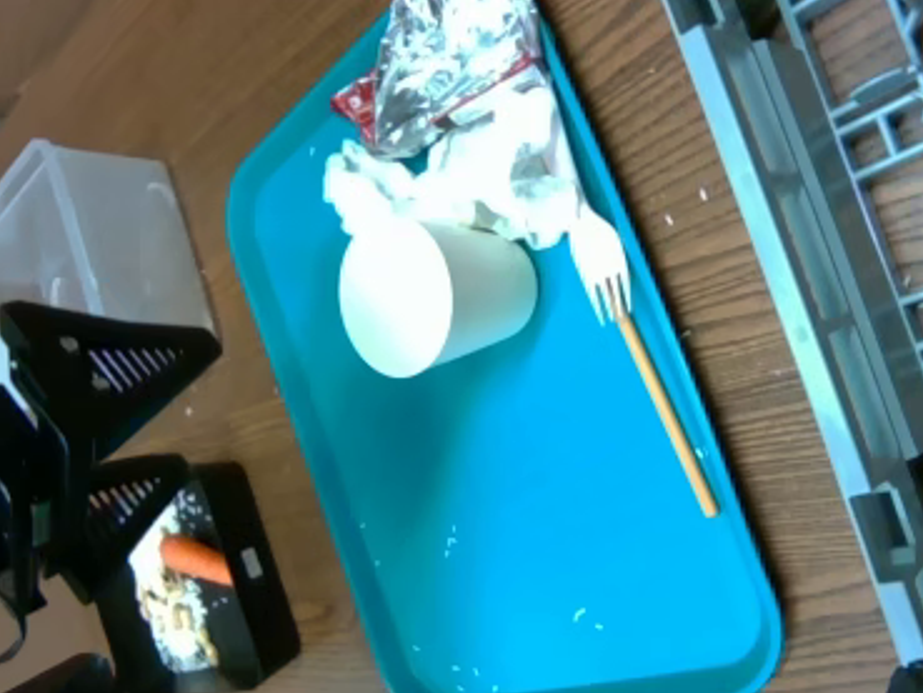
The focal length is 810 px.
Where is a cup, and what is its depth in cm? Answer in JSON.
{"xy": [436, 278], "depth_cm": 36.8}
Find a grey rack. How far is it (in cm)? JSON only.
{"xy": [886, 419], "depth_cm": 27.6}
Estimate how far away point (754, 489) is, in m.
0.38
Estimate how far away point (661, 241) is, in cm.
39.1
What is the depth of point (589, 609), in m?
0.45
